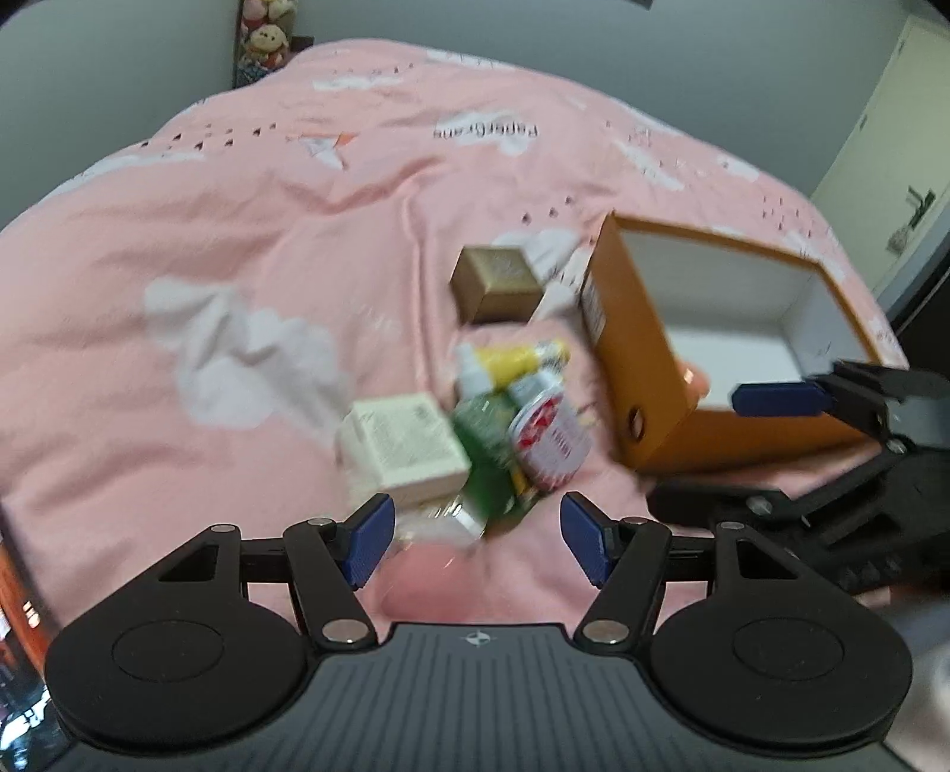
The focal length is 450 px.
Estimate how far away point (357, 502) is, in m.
0.24
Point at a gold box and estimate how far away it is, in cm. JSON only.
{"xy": [496, 285], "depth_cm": 35.3}
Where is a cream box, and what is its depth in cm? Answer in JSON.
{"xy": [404, 446], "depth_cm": 26.9}
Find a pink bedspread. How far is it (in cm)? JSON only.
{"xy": [237, 237], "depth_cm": 26.7}
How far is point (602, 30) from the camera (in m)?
1.49
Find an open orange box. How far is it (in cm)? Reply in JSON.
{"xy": [617, 332], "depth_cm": 35.6}
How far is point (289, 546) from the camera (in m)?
0.09
